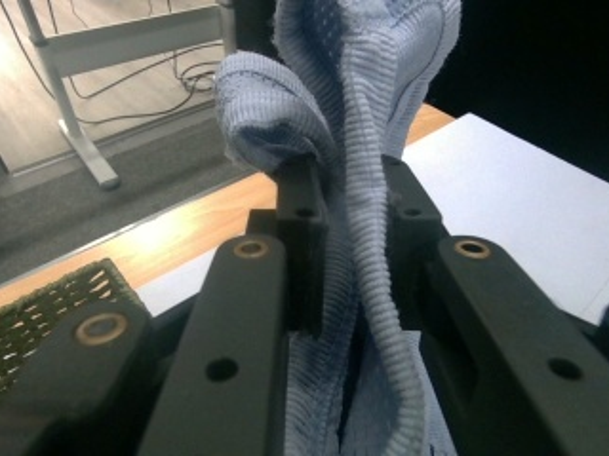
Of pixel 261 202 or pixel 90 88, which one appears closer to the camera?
pixel 261 202

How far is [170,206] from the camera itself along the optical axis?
1445 mm

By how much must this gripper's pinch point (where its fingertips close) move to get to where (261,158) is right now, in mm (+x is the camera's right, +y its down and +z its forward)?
(-18, -14, 4)

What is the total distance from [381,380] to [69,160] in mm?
1772

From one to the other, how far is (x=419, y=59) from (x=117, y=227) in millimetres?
1396

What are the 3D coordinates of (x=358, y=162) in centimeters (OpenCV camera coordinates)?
(1.2, -1.5, 9.3)

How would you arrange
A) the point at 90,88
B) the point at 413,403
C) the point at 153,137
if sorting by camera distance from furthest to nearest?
the point at 90,88, the point at 153,137, the point at 413,403

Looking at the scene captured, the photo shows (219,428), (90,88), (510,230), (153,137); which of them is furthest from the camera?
(90,88)

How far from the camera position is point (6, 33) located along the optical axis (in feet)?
7.71

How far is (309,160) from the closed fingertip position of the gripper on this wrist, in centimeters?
1.4

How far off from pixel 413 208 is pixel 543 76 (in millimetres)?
1196

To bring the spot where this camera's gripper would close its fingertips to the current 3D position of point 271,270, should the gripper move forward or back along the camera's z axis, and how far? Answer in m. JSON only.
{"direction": "back", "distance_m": 0.034}

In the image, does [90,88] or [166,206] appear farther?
[90,88]

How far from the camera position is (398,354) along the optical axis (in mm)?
83

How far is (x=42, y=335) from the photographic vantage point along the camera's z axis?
0.28 metres

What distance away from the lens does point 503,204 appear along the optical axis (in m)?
0.53

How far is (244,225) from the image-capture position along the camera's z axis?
1.646 ft

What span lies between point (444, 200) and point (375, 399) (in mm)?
467

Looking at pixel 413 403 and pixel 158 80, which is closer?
pixel 413 403

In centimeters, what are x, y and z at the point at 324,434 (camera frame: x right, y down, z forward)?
(0.5, 5.1, 10.2)

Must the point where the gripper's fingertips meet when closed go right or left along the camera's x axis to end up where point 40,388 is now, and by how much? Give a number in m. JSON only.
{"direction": "left", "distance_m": 0.039}

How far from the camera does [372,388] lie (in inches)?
3.81

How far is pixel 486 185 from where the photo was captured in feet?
1.80

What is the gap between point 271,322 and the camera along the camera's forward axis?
0.06 meters

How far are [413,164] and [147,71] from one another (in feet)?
6.50

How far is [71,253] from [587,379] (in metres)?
1.43

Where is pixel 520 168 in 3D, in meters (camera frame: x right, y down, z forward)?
(0.307, -0.085, 0.581)
